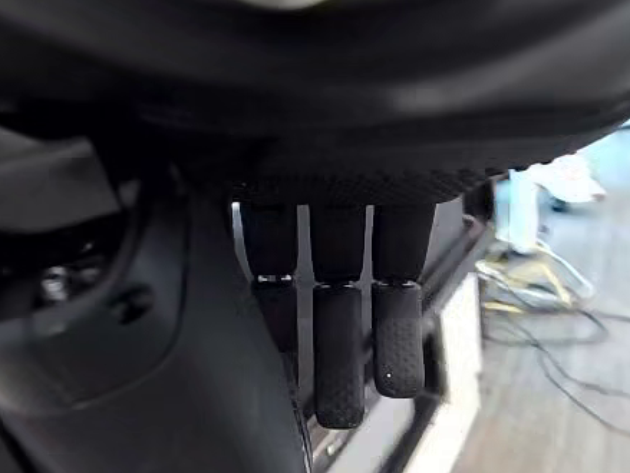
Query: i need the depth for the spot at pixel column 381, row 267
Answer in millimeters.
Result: Depth: 141 millimeters.
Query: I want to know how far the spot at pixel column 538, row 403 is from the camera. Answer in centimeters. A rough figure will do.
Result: The camera is 84 centimeters from the spot at pixel column 538, row 403.
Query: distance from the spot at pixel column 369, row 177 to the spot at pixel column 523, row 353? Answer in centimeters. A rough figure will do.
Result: Around 104 centimeters, point to point.
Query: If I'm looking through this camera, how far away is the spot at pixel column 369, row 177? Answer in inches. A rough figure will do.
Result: Somewhere near 3 inches.
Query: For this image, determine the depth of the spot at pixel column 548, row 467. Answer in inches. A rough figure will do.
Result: Close to 28 inches.
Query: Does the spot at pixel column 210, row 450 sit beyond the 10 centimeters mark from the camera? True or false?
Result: false
